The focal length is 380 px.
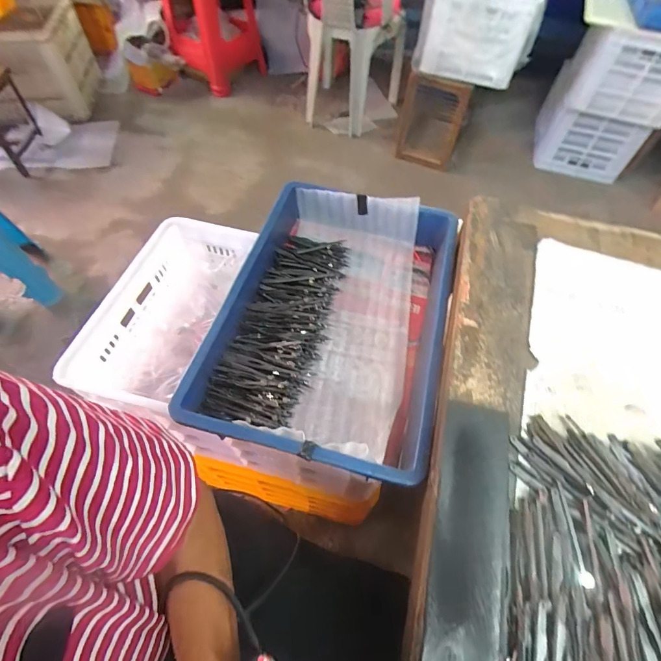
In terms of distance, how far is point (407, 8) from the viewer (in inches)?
61.33

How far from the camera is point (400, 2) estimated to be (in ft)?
4.806

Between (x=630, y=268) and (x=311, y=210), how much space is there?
478 mm

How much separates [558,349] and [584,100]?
4.614 feet

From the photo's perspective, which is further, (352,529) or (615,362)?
(352,529)

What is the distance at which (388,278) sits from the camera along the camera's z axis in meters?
0.612

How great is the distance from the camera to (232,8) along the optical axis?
1.574 m

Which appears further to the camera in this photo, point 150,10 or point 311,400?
point 150,10

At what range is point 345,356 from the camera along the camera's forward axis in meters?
0.537

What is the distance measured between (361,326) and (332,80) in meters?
1.676

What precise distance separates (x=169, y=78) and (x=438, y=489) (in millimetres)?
2113

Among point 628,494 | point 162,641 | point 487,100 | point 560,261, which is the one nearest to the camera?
point 162,641

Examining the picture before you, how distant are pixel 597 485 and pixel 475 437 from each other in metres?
0.106

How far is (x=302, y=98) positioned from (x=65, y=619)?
1.963 metres

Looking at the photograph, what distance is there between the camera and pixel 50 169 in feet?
4.668

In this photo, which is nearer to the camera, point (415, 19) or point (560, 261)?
point (560, 261)

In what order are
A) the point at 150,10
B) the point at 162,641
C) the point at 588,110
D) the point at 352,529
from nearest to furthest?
the point at 162,641, the point at 352,529, the point at 588,110, the point at 150,10

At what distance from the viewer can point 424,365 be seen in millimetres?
496

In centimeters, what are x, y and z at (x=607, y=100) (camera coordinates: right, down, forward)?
(96.9, -80.3, 131.5)

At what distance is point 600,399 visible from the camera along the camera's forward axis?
0.398 m

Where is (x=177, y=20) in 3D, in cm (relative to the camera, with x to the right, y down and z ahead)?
(-61.5, -124.6, 151.1)

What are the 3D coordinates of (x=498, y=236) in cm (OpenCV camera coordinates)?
(23.1, -13.0, 51.6)

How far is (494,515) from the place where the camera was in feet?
1.040
